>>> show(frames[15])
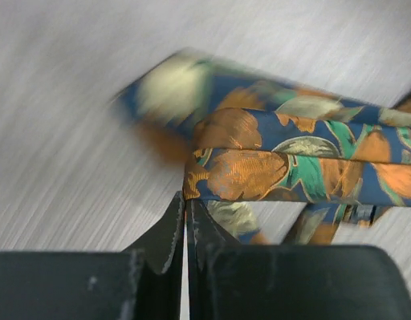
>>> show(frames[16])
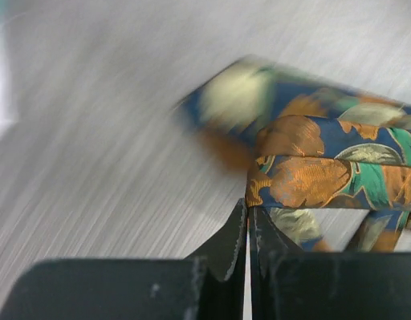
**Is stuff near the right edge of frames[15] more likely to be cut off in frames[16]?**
Yes.

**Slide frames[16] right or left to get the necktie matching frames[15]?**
Left.

